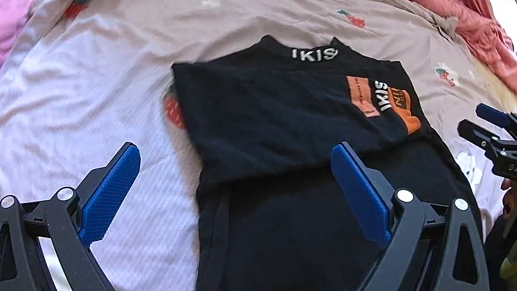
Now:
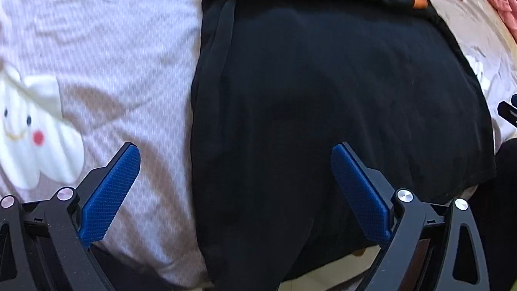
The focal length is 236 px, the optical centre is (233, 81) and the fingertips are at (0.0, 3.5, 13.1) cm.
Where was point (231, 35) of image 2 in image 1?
[228, 242]
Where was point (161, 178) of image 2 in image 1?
out of view
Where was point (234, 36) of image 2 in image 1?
[230, 240]
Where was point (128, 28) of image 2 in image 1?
[129, 224]
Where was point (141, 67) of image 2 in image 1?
[148, 266]
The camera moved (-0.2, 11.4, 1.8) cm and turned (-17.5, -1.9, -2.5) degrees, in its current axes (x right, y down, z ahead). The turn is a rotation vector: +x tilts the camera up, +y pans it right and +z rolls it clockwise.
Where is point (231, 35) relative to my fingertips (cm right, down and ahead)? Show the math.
Match in image 1: (228, 242)
Lens distortion: too large to triangulate
Depth ≈ 18.0 cm
Right of the camera = (x − centre x) × depth / focal length = (231 − 233) × 18.0 / 236 = -0.2 cm
Down from the camera = (y − centre y) × depth / focal length = (35 − 81) × 18.0 / 236 = -3.5 cm
Offset = (right, down, depth) − fingertips = (-0.2, -3.5, 18.0) − (0.0, 3.5, 13.1) = (-0.2, -7.0, 4.9) cm
Is that point where the fingertips would close? no
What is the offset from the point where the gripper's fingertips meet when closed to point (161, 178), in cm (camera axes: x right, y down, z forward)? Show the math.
Match in image 1: out of view, so can't triangulate
Depth ≈ 14.1 cm
Right of the camera ≈ -4.7 cm
Down from the camera ≈ 6.4 cm
Offset = (right, down, depth) − fingertips = (-4.7, 6.4, 14.1) − (0.0, 3.5, 13.1) = (-4.7, 2.9, 1.0) cm
Is that point where the fingertips would close? no
